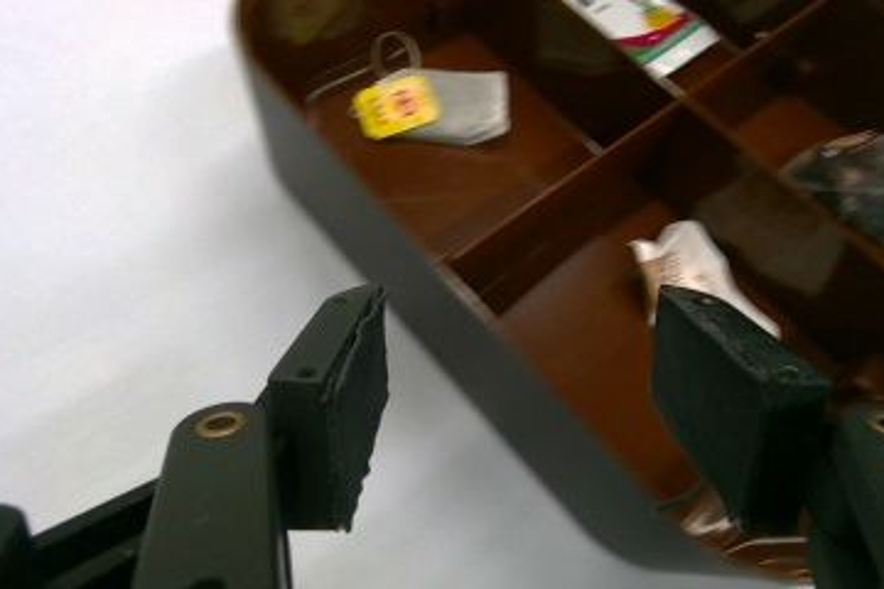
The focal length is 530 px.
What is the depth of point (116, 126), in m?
0.216
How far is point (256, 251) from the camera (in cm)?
20.1
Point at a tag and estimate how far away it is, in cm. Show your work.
Location: (396, 104)
Opposite edges: (360, 117), (432, 93)
Apparent size = sqrt((432 - 360)^2 + (117 - 93)^2) = 76 px
Real size: about 3.3 cm
Depth = focal length * real size / apparent size = 530 * 3.3 / 76 = 23.0 cm
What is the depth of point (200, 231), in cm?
20.1
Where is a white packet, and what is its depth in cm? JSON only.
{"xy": [681, 261], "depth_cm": 21.2}
